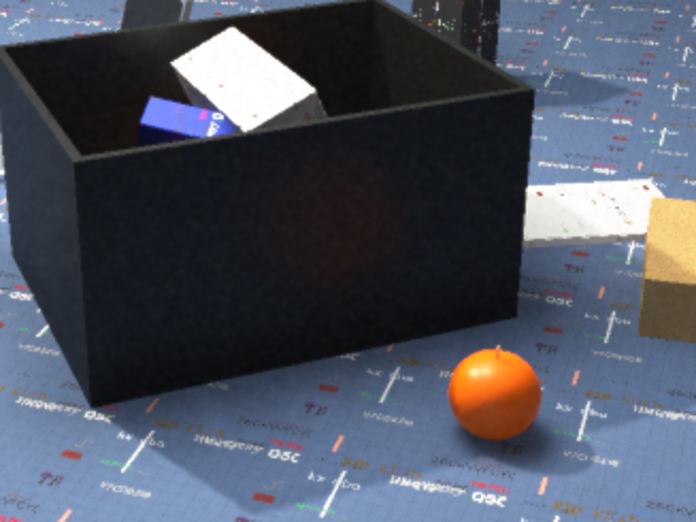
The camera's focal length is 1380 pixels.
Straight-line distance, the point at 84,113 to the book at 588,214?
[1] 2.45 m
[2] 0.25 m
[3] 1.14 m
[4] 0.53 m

4

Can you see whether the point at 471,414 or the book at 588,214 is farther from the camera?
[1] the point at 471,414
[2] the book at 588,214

2

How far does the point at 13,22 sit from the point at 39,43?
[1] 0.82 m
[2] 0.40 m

1

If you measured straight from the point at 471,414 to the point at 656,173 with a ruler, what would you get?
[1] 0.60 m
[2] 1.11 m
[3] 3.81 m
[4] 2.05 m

1

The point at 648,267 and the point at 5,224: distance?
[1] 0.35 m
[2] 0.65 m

2

